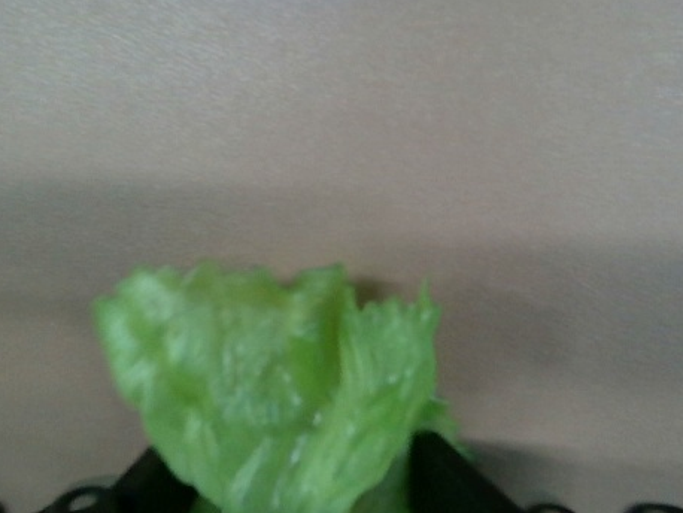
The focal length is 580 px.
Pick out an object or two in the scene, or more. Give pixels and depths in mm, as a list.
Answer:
- leaf (276, 425): 108 mm

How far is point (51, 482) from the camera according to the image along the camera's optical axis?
16.2cm

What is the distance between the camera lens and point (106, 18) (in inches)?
5.43

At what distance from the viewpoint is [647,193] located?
0.13m

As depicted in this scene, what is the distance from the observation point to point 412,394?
0.377ft

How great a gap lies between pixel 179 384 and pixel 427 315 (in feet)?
0.17

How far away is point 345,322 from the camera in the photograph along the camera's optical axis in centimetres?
11.6

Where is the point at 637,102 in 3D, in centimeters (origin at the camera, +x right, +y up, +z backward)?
(6.6, 3.4, -12.4)

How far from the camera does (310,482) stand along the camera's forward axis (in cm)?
10.6

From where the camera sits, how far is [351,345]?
114 mm

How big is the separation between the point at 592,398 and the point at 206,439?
0.292 feet

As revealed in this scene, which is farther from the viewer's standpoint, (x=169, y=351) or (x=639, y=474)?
(x=639, y=474)

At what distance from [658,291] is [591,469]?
0.05 meters

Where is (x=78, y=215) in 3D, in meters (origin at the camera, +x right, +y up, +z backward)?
(-0.067, 0.011, -0.148)

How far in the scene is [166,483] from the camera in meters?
0.13

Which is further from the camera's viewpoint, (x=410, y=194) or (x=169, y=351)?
(x=410, y=194)

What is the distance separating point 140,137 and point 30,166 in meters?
0.03
